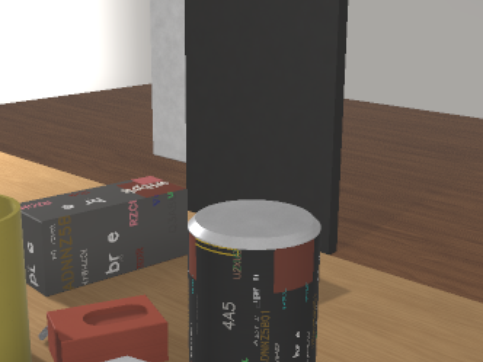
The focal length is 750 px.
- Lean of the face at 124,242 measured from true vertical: 0°
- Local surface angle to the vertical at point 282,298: 0°
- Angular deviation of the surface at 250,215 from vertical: 90°
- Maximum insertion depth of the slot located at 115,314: 0.4 cm
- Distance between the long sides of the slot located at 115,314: 2.3 cm
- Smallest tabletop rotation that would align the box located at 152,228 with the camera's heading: 48°
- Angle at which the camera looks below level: 16°
